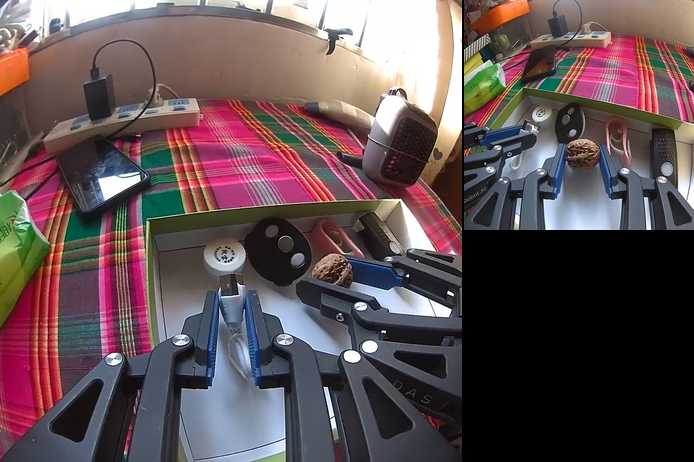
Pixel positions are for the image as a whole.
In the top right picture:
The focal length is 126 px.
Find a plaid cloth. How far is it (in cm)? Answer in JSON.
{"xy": [612, 70], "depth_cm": 21.2}
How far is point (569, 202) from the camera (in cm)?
10.1
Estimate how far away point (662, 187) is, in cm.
5.6
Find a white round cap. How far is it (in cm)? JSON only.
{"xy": [542, 114], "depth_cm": 14.8}
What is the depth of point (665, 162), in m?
0.09
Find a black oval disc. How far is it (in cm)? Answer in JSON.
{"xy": [569, 122], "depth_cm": 13.3}
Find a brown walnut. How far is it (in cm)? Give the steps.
Position in the image: (582, 155)
Edge pixels: (582, 138), (582, 171)
Size in pixels = 171 - 138 = 33 px
Physical size ≈ 2.9 cm
Depth = focal length × physical size / size in pixels = 126 × 2.9 / 33 = 11.1 cm
